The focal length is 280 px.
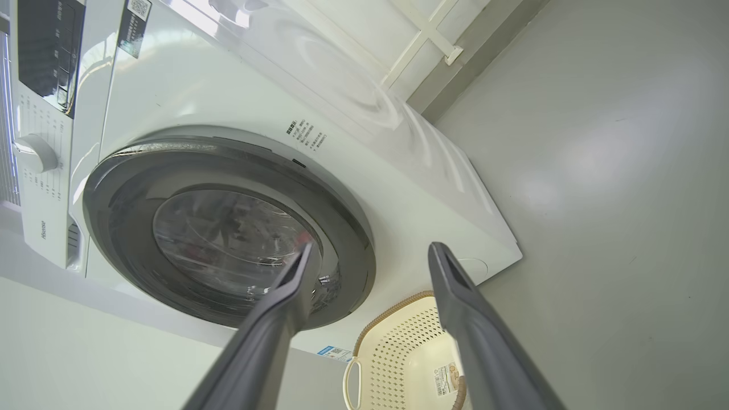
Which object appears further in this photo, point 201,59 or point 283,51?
point 283,51

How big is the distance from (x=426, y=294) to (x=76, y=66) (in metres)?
0.62

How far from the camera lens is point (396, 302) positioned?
2.087 feet

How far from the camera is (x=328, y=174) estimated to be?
0.42 m

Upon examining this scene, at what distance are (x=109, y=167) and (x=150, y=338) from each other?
1.74 meters

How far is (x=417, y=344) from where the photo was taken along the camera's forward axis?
67.7 cm

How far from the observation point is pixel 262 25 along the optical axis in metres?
0.43

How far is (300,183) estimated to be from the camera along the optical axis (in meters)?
0.37

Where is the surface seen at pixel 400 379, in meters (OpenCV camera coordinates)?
(0.092, 0.370, 0.670)

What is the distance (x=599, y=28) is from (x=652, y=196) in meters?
0.54

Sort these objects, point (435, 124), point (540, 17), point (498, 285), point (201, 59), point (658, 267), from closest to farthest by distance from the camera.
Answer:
point (201, 59), point (658, 267), point (498, 285), point (540, 17), point (435, 124)

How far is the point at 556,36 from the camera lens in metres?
0.80

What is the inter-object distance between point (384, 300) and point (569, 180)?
1.535ft

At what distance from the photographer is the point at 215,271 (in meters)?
0.61

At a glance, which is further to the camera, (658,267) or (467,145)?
(467,145)

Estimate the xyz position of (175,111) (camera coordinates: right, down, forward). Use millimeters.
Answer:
(-244, -150, 357)

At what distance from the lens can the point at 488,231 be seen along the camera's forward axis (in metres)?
0.50

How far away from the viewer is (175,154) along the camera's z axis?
0.35 meters

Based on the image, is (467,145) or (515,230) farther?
(467,145)

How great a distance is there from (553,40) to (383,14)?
0.68 metres

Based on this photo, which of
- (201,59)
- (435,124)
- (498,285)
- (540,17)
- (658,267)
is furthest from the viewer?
(435,124)

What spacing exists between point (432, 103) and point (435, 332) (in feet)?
3.03

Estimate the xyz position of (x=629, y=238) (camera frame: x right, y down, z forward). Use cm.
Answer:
(42.7, 1.9, 42.9)
